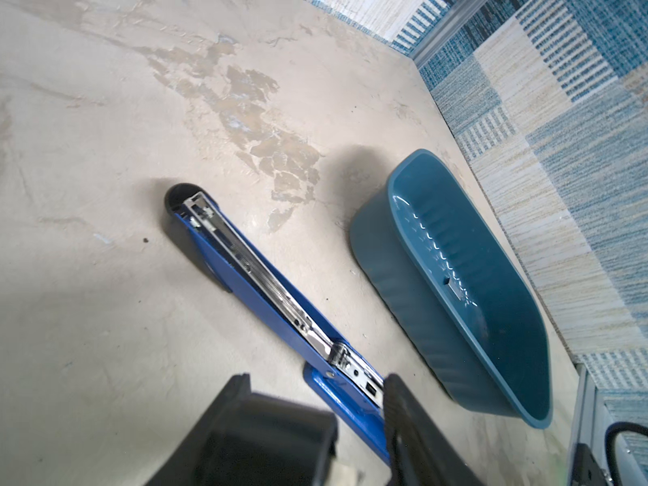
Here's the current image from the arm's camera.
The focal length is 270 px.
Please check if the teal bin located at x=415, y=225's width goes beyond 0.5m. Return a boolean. False
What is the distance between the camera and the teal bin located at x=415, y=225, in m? It's roughly 0.348m from the lens.
